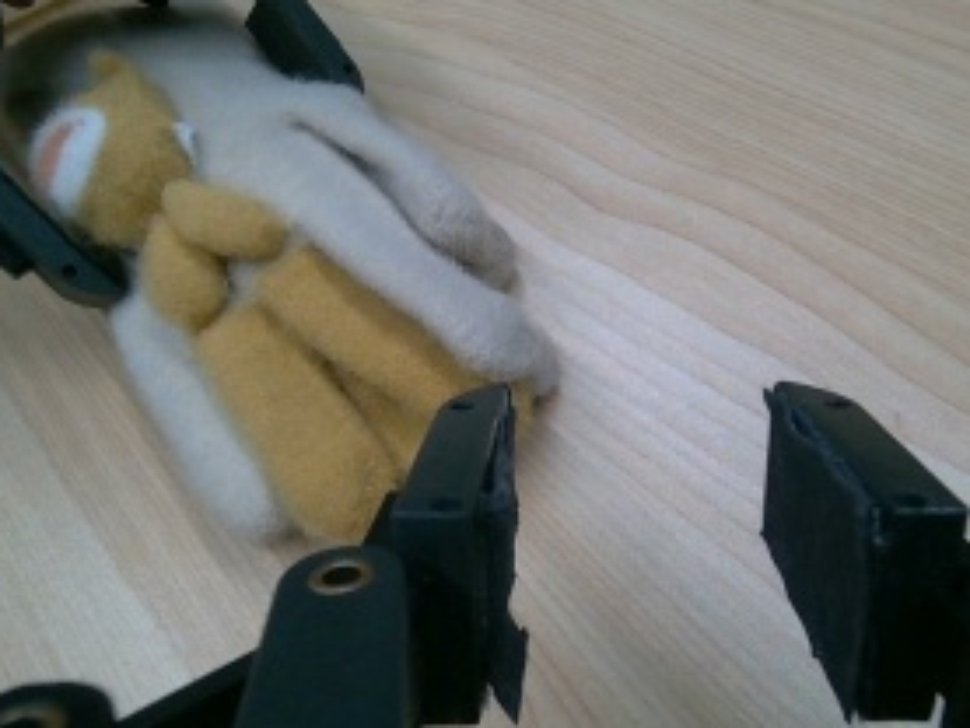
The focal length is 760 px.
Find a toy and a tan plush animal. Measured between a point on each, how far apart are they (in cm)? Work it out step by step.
Toy: pixel (316, 313), depth ~ 16.0 cm
Tan plush animal: pixel (323, 376), depth ~ 15.9 cm
Gap in the image plane ~ 1.3 cm
Depth gap = 16.0 - 15.9 = 0.1 cm
Total distance = sqrt(gap in the image plane**2 + depth gap**2) = sqrt(1.3**2 + 0.1**2) = 1.3 cm
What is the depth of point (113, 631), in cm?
15.6
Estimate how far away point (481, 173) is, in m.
0.224
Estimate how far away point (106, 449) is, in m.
0.183
